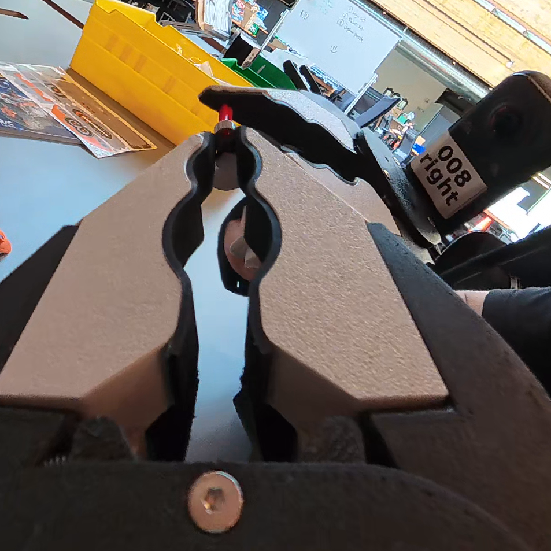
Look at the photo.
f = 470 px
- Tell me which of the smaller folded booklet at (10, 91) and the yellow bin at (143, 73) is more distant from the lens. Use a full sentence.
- Of the pair the smaller folded booklet at (10, 91) and the yellow bin at (143, 73), the one farther out is the yellow bin.
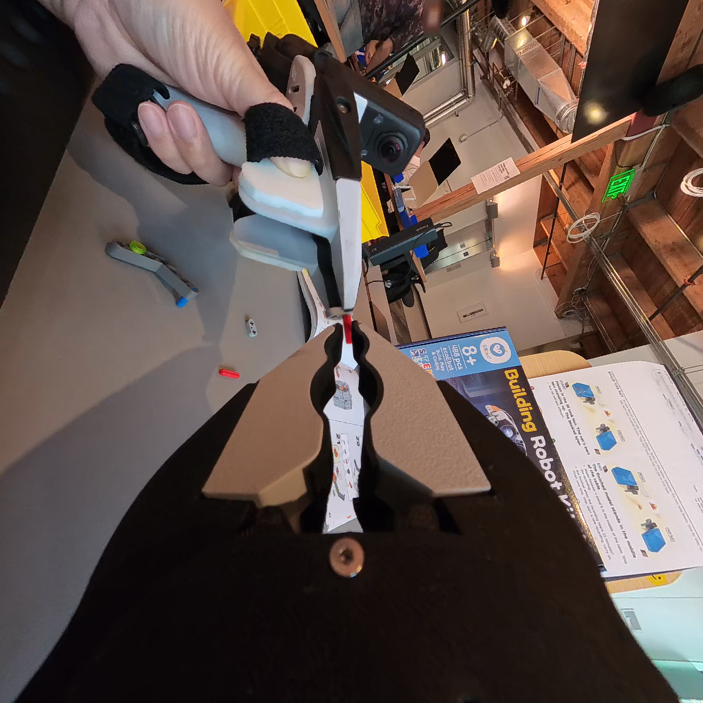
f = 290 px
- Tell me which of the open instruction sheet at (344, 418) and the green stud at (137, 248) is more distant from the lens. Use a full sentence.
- Of the pair the open instruction sheet at (344, 418) and the green stud at (137, 248), the one farther out is the open instruction sheet.
